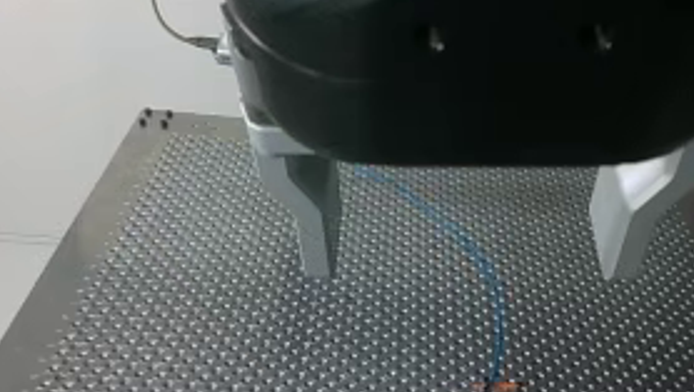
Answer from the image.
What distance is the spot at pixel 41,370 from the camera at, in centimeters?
Somewhere near 73.8 centimeters.
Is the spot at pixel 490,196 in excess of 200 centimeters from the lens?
no
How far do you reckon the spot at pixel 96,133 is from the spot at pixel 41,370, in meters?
Looks like 1.060 meters.
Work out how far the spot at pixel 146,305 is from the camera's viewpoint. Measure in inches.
Close to 32.1 inches.
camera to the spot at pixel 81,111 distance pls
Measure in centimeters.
It's 169.3 centimeters away.
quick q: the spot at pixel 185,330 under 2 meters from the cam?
yes
